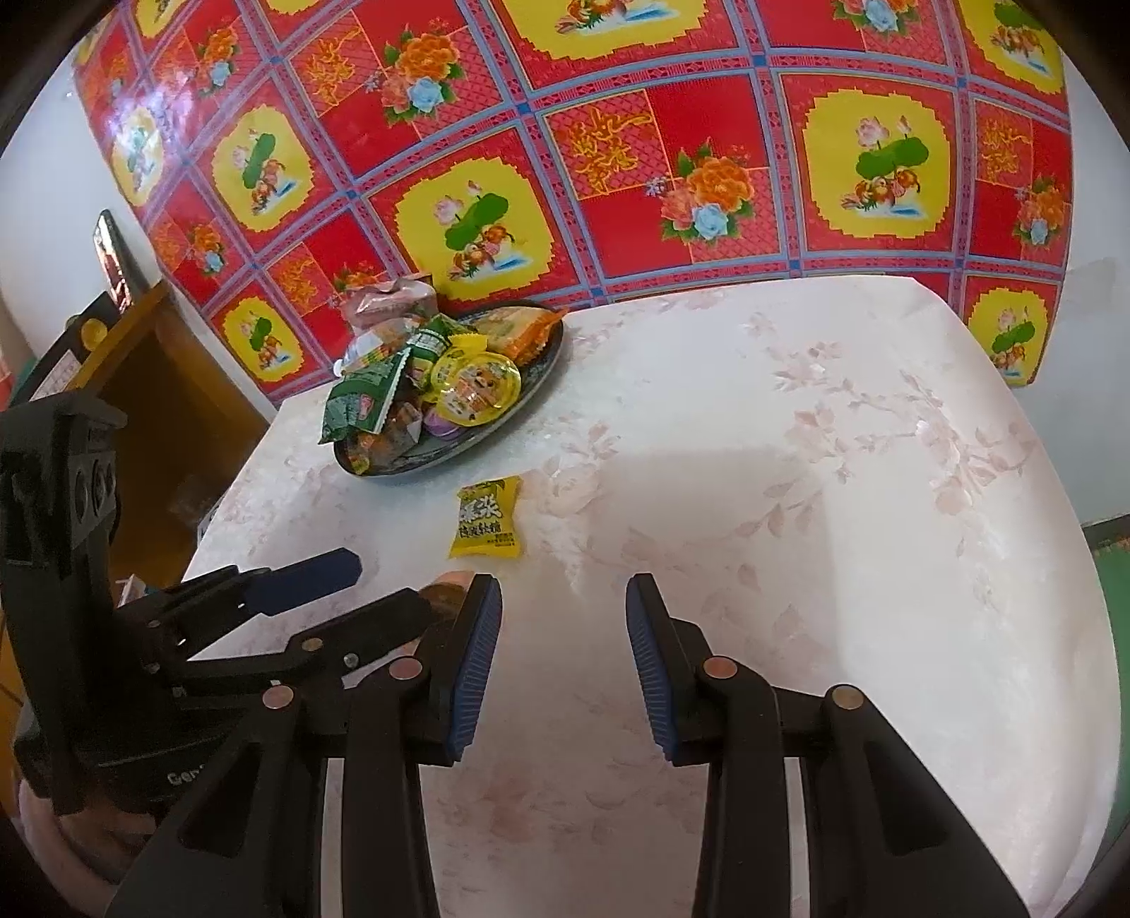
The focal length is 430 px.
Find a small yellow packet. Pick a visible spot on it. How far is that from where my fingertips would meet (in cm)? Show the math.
Where the fingertips would meet: pixel (569, 593), depth ≈ 12.9 cm
Small yellow packet: pixel (488, 501), depth ≈ 18.3 cm
Forward = object depth - fingertip depth = 18.3 - 12.9 = 5.4 cm
Right of the fingertips ≈ -3.4 cm
Down from the fingertips ≈ -2.4 cm
Total distance = √(forward² + right² + down²) = √(5.4² + (-3.4)² + (-2.4)²) = 6.8 cm
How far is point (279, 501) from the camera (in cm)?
28.7
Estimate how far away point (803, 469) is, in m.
0.15
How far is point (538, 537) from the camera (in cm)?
18.5
